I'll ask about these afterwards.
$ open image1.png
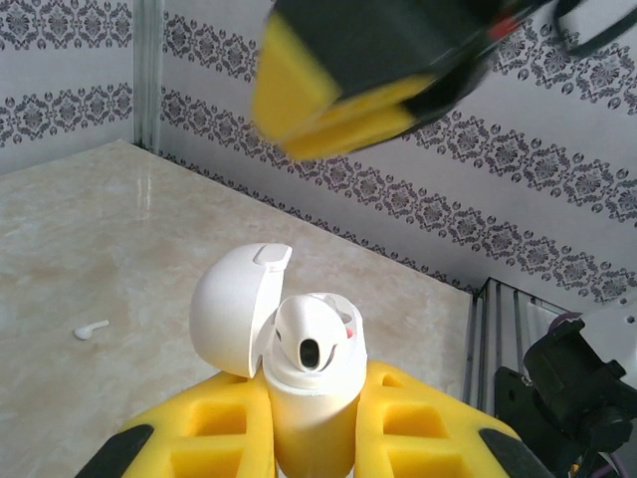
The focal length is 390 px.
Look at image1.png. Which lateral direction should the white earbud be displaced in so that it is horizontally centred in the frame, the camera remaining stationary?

right

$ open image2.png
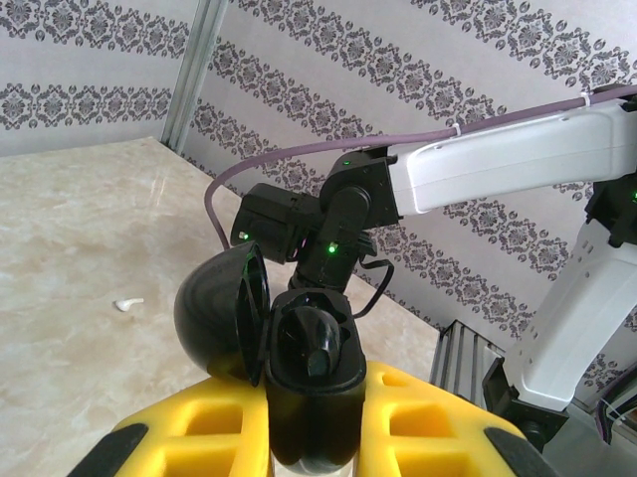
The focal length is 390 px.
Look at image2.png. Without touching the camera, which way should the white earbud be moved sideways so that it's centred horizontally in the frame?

right

